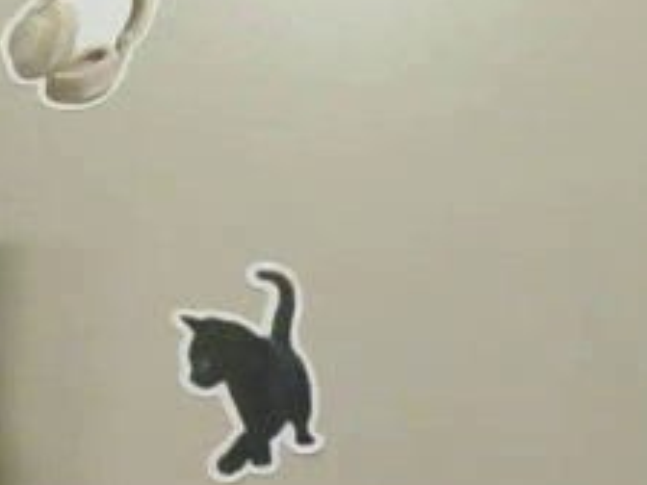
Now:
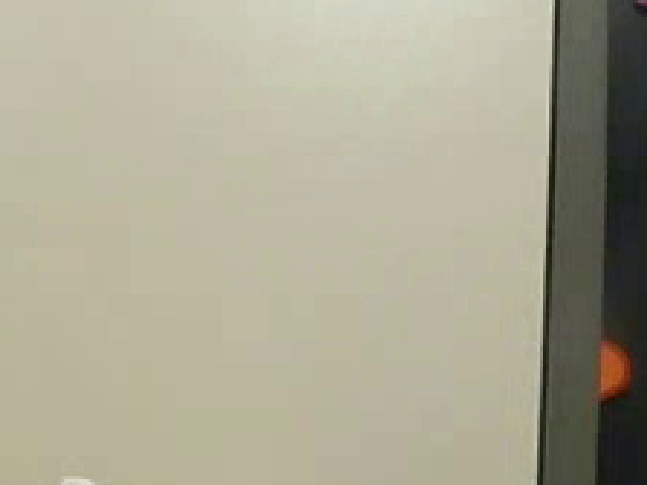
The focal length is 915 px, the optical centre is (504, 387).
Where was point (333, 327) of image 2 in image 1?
[540, 127]
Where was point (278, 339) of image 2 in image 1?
[486, 135]
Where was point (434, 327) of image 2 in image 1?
[636, 133]
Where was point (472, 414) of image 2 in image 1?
out of view
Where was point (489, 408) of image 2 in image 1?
out of view
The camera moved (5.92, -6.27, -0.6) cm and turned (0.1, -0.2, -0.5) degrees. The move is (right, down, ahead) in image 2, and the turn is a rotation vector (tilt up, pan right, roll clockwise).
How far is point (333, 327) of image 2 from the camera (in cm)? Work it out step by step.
Match in image 1: (540, 127)
Lens distortion: too large to triangulate
Estimated depth ~ 25.2 cm
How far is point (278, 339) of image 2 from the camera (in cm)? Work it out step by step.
Match in image 1: (486, 135)
Lens distortion: too large to triangulate
Estimated depth ~ 24.9 cm
